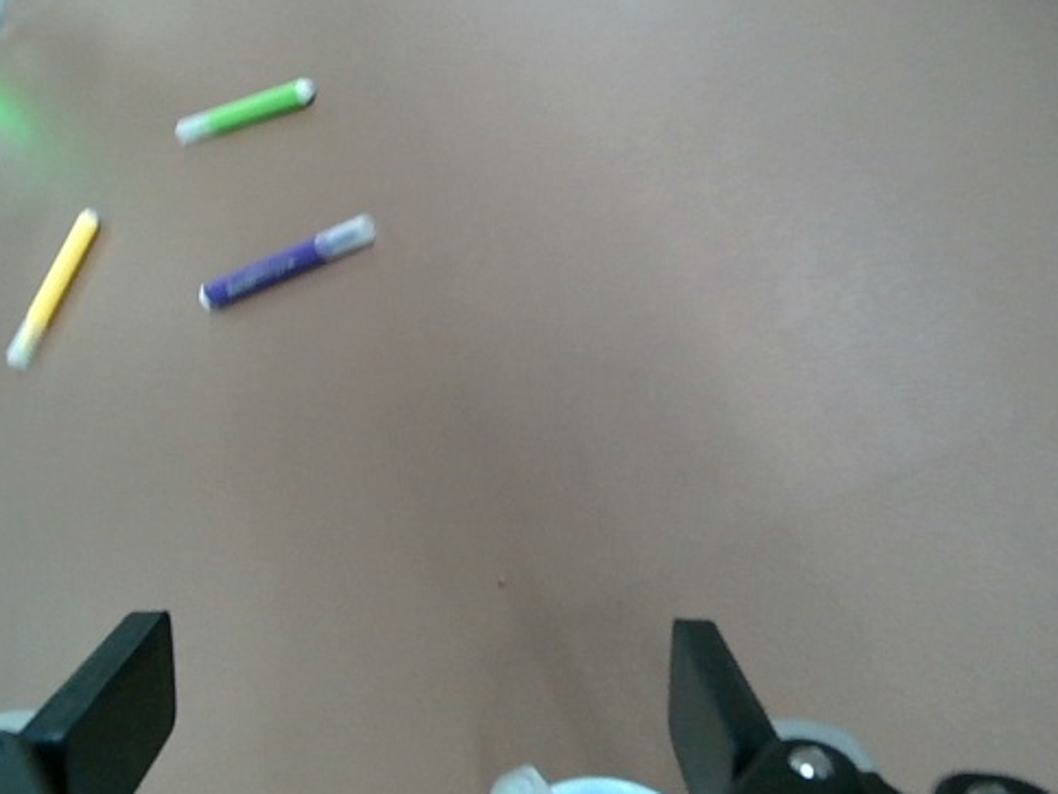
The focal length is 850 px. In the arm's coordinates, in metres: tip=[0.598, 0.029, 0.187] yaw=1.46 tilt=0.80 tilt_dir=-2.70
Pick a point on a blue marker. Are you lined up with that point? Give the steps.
Blue marker: at (346, 237)
Going straight down, the gripper lands at: (700, 724)
Offset right in the image ≈ -0.176 m
Offset up in the image ≈ 0.282 m
Image right, in the arm's axes = (cos(yaw), sin(yaw)) = (cos(1.46), sin(1.46)) = (0.111, 0.994)
Image up, in the arm's axes = (-sin(yaw), cos(yaw)) = (-0.994, 0.111)
Move = offset right × image right + offset up × image up = -0.176 × (0.111, 0.994) + 0.282 × (-0.994, 0.111) = (-0.300, -0.144) m
New position = tip + move = (0.598, 0.029) + (-0.300, -0.144) = (0.298, -0.115) m
Distance to move = √((-0.300)² + (-0.144)²) = 0.333 m
Lined up (within 0.02 m)? 0.333 ≥ 0.02, so no
